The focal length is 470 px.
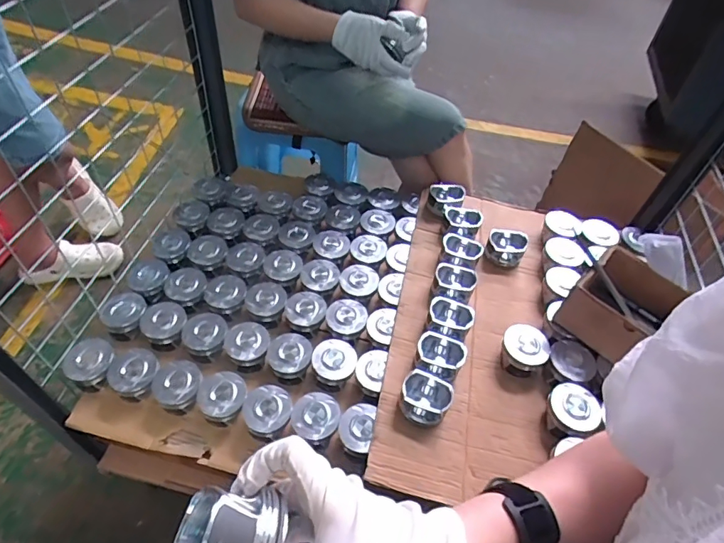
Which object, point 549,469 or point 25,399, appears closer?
point 549,469

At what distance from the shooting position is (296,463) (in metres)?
0.30

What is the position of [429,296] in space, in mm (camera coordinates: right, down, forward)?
(122, 44, 852)

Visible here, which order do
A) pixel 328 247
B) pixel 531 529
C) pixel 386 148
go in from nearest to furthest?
pixel 531 529
pixel 328 247
pixel 386 148

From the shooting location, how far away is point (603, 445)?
36.4 cm

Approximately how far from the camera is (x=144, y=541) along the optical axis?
0.94 meters

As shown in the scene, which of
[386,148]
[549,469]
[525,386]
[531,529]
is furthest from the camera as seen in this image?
[386,148]

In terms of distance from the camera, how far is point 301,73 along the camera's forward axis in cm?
96.1

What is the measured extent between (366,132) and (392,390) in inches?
22.96

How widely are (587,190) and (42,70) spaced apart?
5.763 ft

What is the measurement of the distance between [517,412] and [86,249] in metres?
1.16

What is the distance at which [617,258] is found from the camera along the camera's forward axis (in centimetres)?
78.0

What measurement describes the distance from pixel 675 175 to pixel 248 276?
32.39 inches

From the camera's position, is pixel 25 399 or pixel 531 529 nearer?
pixel 531 529

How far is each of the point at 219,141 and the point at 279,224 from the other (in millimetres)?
256

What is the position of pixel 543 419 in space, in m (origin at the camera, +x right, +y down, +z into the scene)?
(0.286, 0.233, 0.744)

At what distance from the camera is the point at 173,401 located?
726 millimetres

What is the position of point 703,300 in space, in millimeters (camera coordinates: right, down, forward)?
(197, 17, 274)

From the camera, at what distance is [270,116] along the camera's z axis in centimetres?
111.3

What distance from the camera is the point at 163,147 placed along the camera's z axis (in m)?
1.52

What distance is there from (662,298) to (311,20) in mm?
765

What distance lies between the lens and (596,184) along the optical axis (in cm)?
122.7

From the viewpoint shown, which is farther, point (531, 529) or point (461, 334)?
point (461, 334)
